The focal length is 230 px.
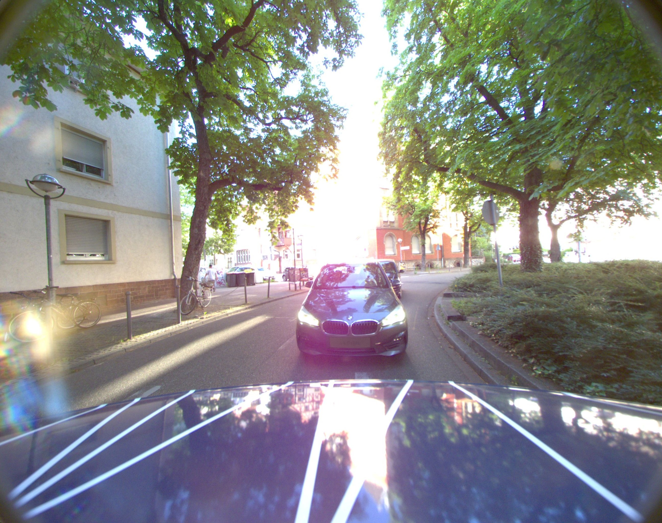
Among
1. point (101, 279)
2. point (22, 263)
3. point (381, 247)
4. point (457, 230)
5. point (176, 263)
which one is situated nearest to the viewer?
point (22, 263)

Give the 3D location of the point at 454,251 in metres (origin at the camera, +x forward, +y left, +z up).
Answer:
(31.92, -16.83, 1.79)

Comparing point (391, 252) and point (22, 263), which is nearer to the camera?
point (22, 263)

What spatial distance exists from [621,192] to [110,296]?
23969mm

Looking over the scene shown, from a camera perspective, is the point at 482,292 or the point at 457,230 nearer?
the point at 482,292

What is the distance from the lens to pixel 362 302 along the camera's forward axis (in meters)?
3.83

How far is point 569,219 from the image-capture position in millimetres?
15137

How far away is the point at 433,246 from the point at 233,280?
25242mm

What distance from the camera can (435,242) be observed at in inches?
1221

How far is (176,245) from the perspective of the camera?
1123 cm

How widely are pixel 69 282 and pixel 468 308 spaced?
12.1m

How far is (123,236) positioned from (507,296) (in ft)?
42.3

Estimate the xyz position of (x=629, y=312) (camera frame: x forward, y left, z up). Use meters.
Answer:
(2.82, -3.61, -0.59)

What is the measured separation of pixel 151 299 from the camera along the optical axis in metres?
10.1

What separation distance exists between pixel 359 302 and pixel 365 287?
145 centimetres

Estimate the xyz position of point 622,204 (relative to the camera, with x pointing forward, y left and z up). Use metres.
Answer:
(13.51, -16.86, 3.49)

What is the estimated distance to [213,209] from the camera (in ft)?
36.3

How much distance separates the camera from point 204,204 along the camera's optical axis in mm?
8032

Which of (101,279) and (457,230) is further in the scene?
(457,230)

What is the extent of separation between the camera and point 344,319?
333 centimetres

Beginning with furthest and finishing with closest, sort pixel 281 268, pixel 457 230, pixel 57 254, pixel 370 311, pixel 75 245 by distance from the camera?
pixel 281 268 → pixel 457 230 → pixel 75 245 → pixel 57 254 → pixel 370 311

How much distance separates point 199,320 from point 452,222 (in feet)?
109

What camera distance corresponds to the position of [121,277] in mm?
9161
